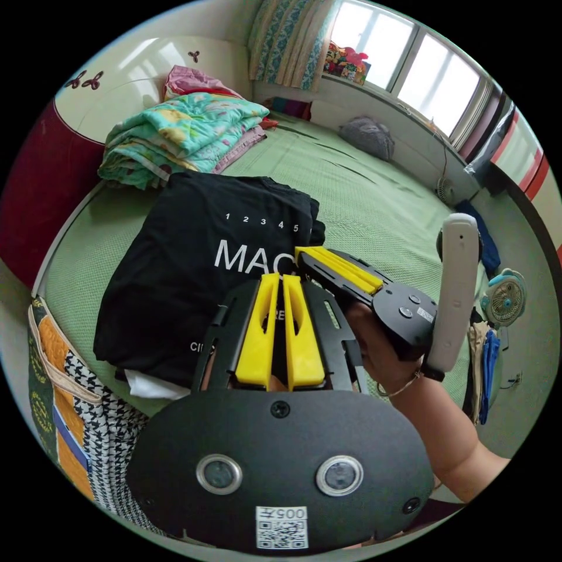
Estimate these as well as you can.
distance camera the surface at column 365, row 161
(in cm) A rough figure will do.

80

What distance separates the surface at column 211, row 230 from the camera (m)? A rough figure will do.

0.24

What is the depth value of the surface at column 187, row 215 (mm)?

233

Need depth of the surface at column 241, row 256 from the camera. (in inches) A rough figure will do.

10

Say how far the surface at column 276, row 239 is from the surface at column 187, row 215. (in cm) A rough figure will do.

16

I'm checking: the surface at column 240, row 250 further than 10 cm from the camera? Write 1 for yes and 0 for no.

1

